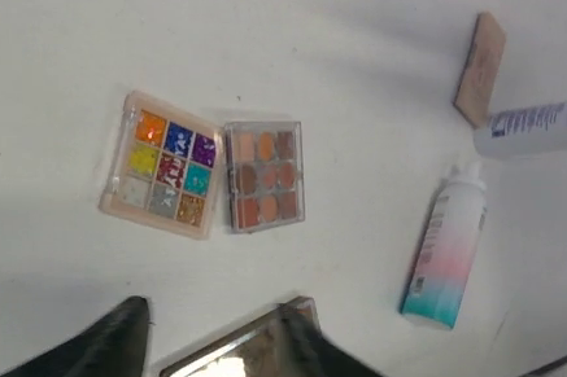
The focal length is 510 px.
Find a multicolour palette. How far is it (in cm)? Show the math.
Position in the image: (165, 180)
Opposite edges: (152, 226), (181, 110)
Apparent size = √((181 - 152)² + (226 - 110)²) = 120 px
True size ≈ 7.3 cm
Distance from the camera = focal length · true size / apparent size = 510 · 7.3 / 120 = 31.0 cm
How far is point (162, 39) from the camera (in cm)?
30.1
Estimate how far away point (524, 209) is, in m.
0.591
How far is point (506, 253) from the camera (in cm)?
57.3
